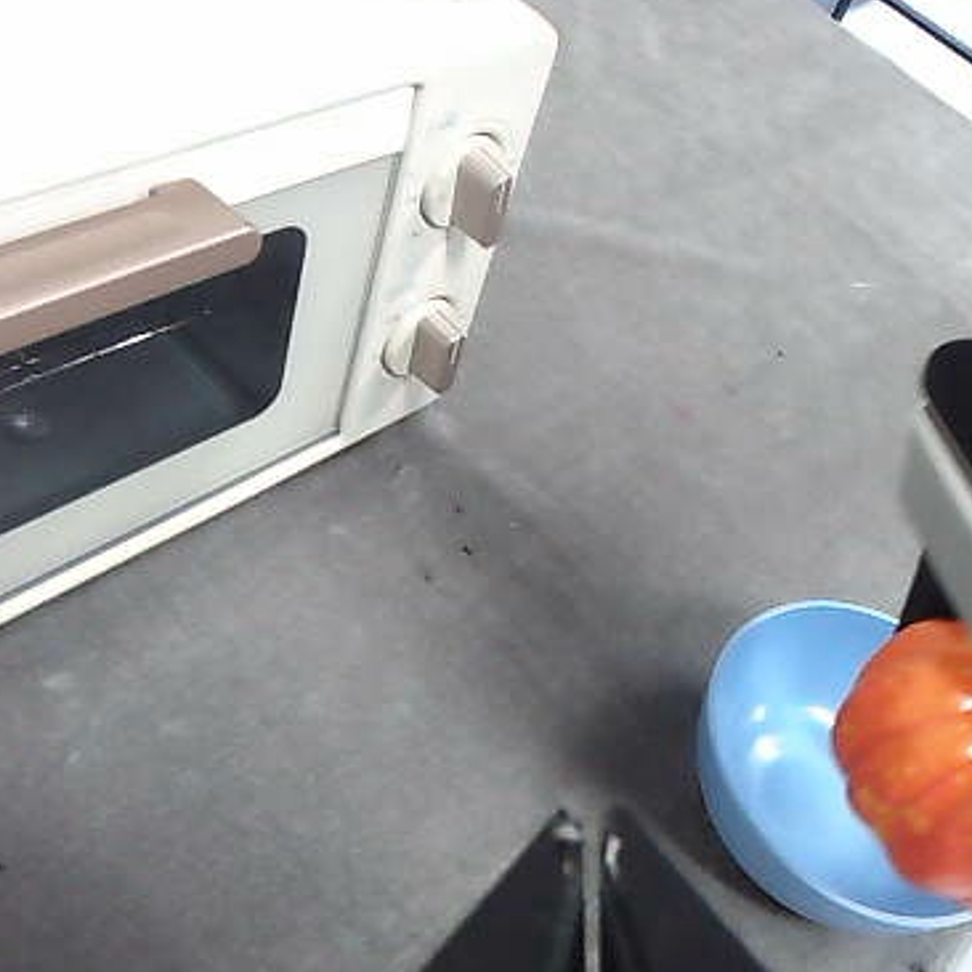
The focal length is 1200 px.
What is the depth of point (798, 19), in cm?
95.5
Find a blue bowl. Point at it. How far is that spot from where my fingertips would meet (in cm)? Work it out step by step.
Where the fingertips would meet: pixel (593, 800), depth ~ 13.3 cm
Blue bowl: pixel (790, 662), depth ~ 50.5 cm
Ahead = object depth - fingertip depth = 50.5 - 13.3 = 37.2 cm
Right of the fingertips ~ 8.2 cm
Down from the fingertips ~ 1.8 cm
Straight-line distance = sqrt(ahead**2 + right**2 + down**2) = sqrt(37.2**2 + 8.2**2 + 1.8**2) = 38.1 cm
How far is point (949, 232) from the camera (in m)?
0.827
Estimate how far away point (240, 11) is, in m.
0.349
